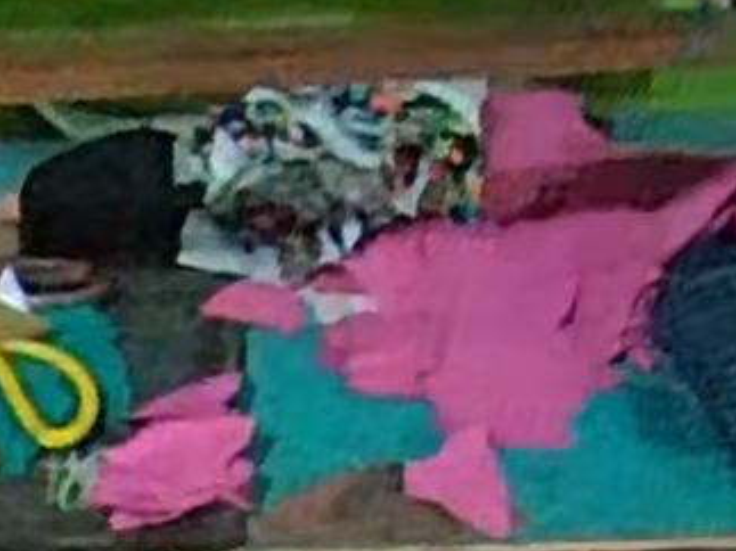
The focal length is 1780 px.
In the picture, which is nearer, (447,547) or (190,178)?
(447,547)

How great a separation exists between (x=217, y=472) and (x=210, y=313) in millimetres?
150

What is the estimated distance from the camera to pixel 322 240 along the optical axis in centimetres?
118.3

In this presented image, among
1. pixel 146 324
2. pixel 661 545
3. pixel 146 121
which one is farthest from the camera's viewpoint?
pixel 146 121

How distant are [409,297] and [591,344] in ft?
0.403

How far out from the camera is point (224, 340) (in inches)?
45.00

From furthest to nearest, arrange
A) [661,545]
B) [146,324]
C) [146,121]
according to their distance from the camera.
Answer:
1. [146,121]
2. [146,324]
3. [661,545]

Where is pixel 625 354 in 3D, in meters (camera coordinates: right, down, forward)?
(0.161, 0.049, 1.125)

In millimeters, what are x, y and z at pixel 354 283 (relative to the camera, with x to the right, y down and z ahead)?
(-9, 5, 1179)

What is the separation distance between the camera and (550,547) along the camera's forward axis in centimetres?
101.9

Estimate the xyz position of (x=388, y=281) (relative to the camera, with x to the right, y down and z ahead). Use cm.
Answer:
(1.3, 0.4, 117.0)

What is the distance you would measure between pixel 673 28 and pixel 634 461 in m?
0.257

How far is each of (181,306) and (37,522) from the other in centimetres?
20.2

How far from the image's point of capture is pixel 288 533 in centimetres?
102.1

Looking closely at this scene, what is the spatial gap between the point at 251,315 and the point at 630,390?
252 mm

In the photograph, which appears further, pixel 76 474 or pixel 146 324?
pixel 146 324

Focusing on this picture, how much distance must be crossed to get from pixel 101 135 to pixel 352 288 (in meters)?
0.230

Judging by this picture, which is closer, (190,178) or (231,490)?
(231,490)

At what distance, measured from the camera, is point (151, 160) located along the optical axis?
4.188 ft

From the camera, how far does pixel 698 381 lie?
43.09 inches

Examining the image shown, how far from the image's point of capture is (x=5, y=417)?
1.053 m

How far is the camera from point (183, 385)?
1.083m

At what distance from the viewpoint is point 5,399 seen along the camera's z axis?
106.2 cm
